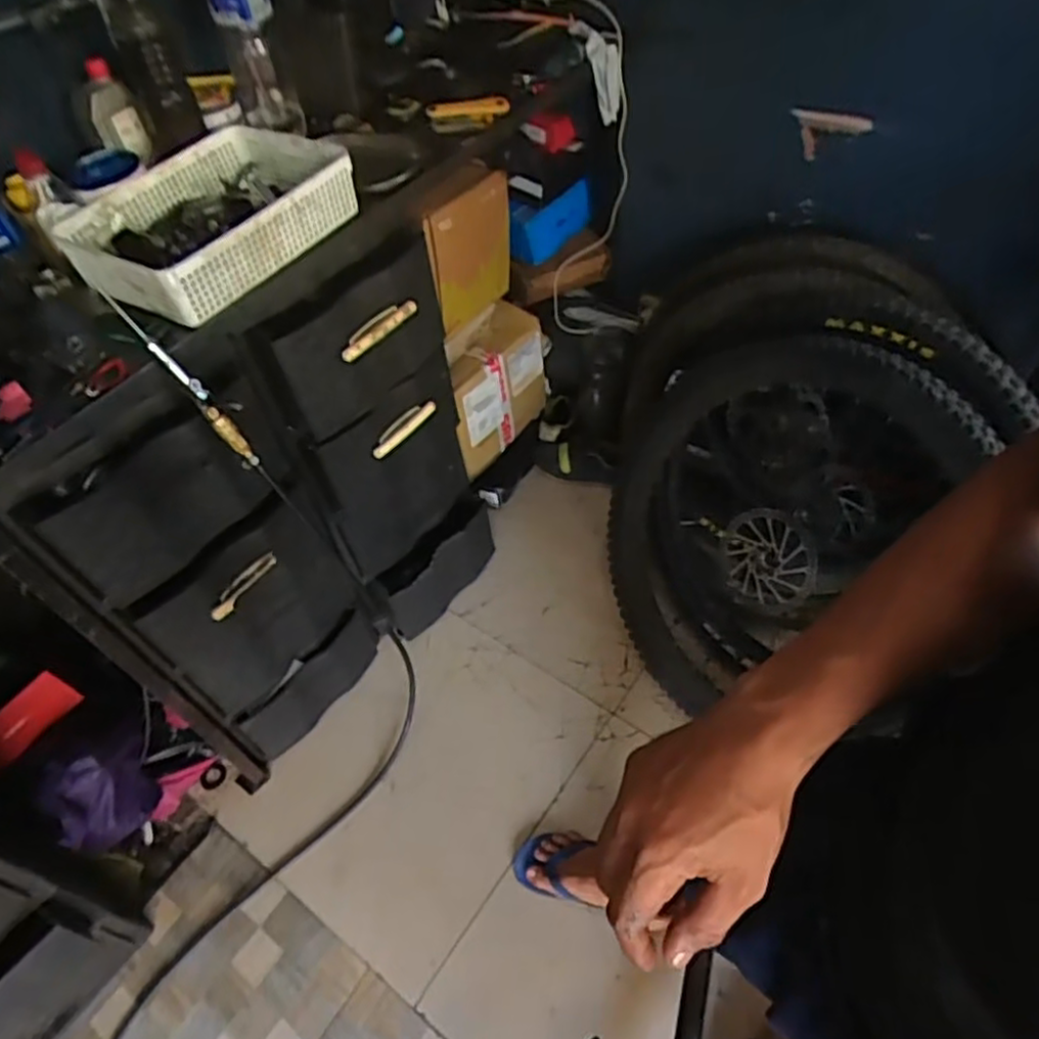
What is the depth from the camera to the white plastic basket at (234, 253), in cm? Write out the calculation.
Opposite edges: (100, 291), (337, 143)
Actual span parallel to the image plane: about 37.4 cm
Span in pixels = sqrt((337 - 100)^2 + (291 - 143)^2) = 279 px
Focal length: about 720 px
Distance = focal length * actual span / span in pixels = 720 * 37.4 / 279 = 96.5 cm
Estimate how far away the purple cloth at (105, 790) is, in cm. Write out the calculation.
Opposite edges: (33, 801), (141, 754)
Actual span parallel to the image plane: about 19.1 cm
Span in pixels = sqrt((141 - 33)^2 + (801 - 754)^2) = 118 px
Distance = focal length * actual span / span in pixels = 720 * 19.1 / 118 = 116.5 cm
